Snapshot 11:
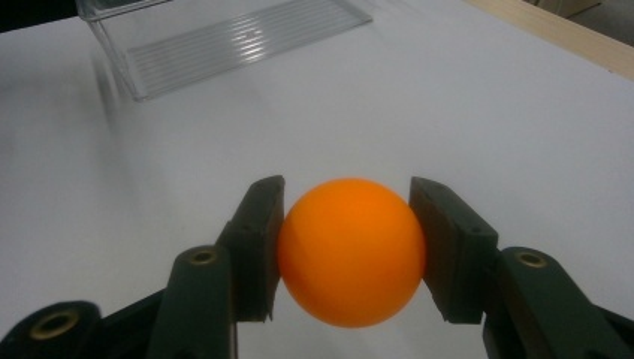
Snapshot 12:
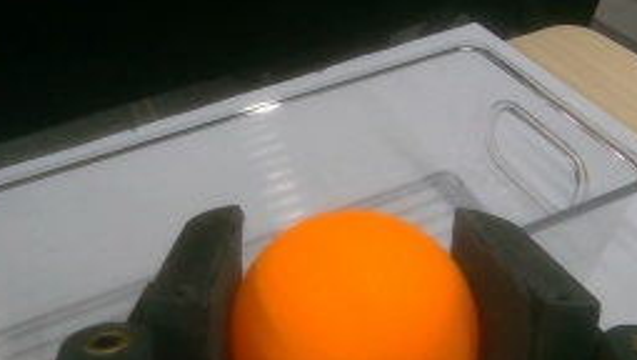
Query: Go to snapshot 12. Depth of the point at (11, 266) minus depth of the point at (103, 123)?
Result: -106.5 cm
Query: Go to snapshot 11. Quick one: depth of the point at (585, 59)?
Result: 32.2 cm
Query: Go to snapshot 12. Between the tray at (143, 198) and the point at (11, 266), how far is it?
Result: 5.7 cm
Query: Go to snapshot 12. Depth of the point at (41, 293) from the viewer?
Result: 22.1 cm
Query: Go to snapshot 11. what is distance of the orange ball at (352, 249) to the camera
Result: 7.1 cm
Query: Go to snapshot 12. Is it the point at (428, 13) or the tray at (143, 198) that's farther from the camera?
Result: The point at (428, 13)
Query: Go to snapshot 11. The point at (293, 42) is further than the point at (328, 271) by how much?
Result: 25.0 cm
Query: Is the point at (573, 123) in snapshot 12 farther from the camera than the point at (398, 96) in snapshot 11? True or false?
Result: False
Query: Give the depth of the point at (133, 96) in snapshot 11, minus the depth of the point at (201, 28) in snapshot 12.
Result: -83.2 cm
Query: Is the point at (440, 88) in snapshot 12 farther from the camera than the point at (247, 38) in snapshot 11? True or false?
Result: False
